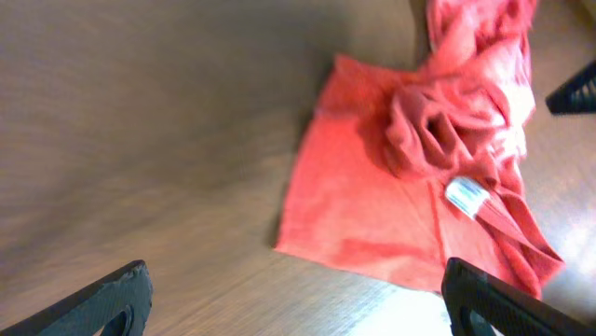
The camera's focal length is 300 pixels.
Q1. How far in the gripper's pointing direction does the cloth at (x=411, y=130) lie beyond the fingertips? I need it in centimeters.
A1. 20.1 centimeters

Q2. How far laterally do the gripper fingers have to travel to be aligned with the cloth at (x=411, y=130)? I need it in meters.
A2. 0.106 meters to the right

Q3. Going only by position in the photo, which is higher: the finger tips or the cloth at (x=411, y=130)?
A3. the cloth at (x=411, y=130)

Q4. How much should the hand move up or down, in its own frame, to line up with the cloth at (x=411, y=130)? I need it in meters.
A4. 0.021 meters down

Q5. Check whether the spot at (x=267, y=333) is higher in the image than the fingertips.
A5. no

